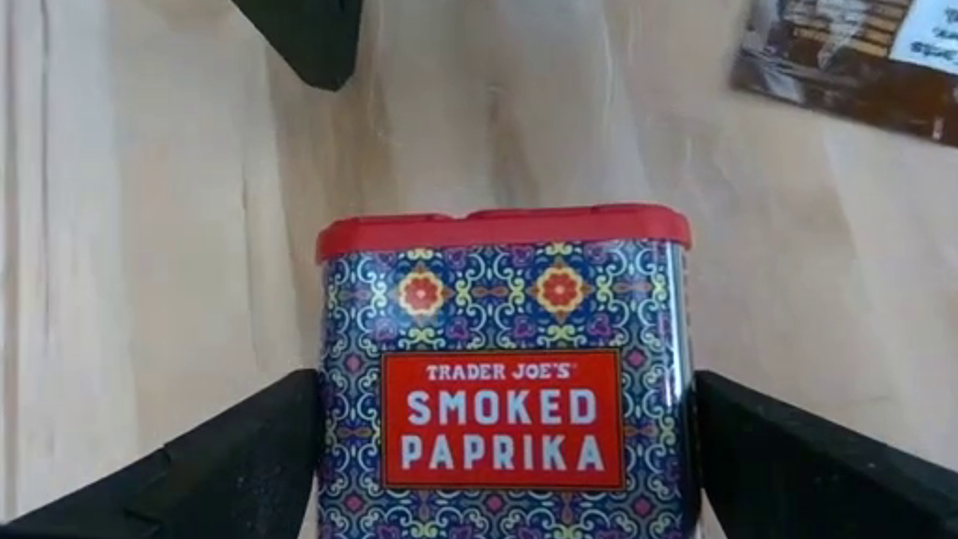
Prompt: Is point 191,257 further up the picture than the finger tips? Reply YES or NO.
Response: YES

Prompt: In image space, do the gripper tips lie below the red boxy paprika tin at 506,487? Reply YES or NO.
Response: NO

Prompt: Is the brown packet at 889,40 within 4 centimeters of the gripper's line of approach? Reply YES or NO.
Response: NO

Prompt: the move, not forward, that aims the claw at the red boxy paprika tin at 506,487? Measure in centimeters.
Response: left: 0.2 centimeters; down: 0.3 centimeters

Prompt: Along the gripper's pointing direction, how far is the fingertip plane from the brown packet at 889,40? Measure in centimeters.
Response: around 5.4 centimeters

